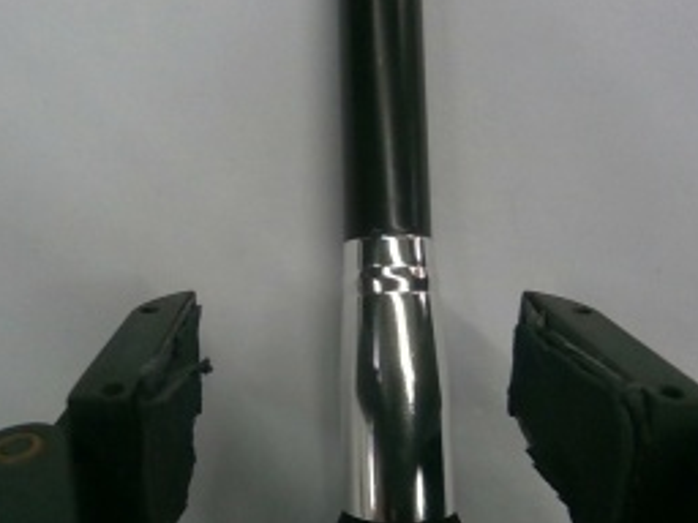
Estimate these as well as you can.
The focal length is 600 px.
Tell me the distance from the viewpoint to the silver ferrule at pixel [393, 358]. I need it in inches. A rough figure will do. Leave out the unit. 4
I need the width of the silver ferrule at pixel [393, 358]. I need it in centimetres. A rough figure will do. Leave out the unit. 2
